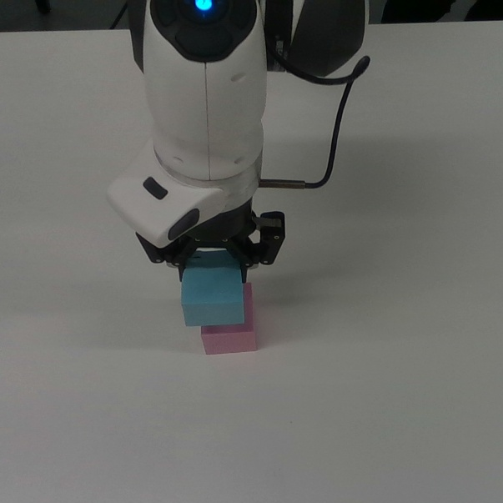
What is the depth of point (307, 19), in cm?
55.1
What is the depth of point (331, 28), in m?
0.555
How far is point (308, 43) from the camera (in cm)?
56.3
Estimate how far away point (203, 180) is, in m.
0.570
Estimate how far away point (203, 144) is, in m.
0.530
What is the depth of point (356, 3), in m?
0.559
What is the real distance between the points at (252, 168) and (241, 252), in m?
0.146
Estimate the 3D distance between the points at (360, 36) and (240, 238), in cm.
22.4
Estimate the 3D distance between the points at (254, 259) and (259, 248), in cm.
1.3
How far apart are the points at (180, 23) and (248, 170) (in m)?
0.139
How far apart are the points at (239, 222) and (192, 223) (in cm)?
6.9
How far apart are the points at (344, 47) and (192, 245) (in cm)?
23.6
